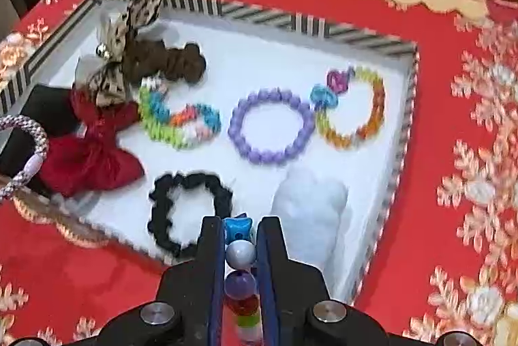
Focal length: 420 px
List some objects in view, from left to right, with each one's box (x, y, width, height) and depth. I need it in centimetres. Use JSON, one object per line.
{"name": "brown scrunchie", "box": [121, 39, 86, 47], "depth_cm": 36.4}
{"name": "black scrunchie", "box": [147, 172, 85, 87], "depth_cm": 27.6}
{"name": "purple beaded bracelet", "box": [228, 88, 87, 76], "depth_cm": 30.3}
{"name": "light blue fluffy object", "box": [270, 165, 78, 124], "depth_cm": 23.9}

